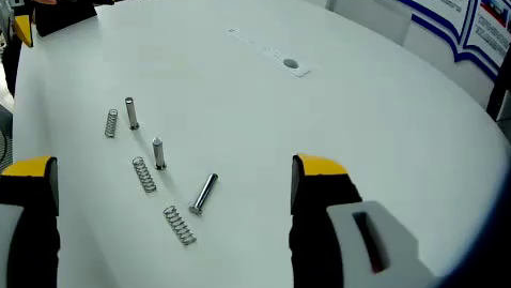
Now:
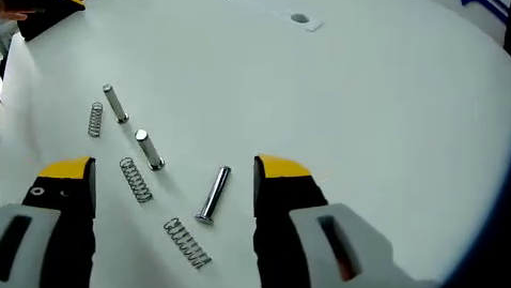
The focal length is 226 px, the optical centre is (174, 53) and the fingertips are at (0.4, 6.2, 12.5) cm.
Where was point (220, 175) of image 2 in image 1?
[209, 179]
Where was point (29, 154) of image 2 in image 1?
[44, 145]
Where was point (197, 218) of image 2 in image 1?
[189, 208]
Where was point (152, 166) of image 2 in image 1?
[157, 166]
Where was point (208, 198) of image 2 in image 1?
[199, 195]
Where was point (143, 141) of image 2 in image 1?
[157, 146]
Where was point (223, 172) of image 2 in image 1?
[212, 178]
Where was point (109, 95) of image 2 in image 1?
[129, 106]
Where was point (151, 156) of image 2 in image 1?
[159, 158]
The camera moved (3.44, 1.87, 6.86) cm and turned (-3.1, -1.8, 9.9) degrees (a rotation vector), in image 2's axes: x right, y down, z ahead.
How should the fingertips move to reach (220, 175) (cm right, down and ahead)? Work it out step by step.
Same point in image 1: (209, 179)
Lens distortion: too large to triangulate
Depth by eye: about 18.9 cm
Right of the camera: about 4.4 cm
Down from the camera: about 11.6 cm
Offset = (right, down, depth) - fingertips = (4.4, 11.6, 18.9) - (0.4, 6.2, 12.5) = (4.0, 5.4, 6.4) cm
Between the fingers? no
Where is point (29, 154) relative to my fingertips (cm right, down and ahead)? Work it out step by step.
Same point in image 1: (44, 145)
Lens distortion: too large to triangulate
Depth by eye: about 24.5 cm
Right of the camera: about -20.3 cm
Down from the camera: about 14.2 cm
Offset = (right, down, depth) - fingertips = (-20.3, 14.2, 24.5) - (0.4, 6.2, 12.5) = (-20.7, 8.0, 12.0) cm
Between the fingers? no
